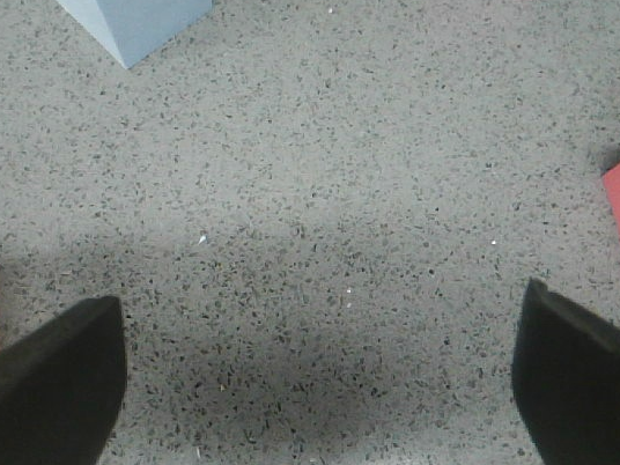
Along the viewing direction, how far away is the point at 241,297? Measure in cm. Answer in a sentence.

The camera is separated from the point at 241,297 by 26.5cm.

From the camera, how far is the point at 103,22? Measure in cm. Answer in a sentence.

The depth of the point at 103,22 is 25.8cm.

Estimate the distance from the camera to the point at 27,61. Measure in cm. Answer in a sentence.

In camera coordinates, the point at 27,61 has a depth of 29.2cm.

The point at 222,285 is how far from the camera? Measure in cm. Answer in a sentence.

The point at 222,285 lies at roughly 26.6cm from the camera.

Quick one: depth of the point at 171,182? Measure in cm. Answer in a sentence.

From the viewpoint of this photo, the point at 171,182 is 27.8cm away.

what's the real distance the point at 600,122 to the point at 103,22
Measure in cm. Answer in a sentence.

From the point at 600,122 to the point at 103,22 it is 25.9cm.

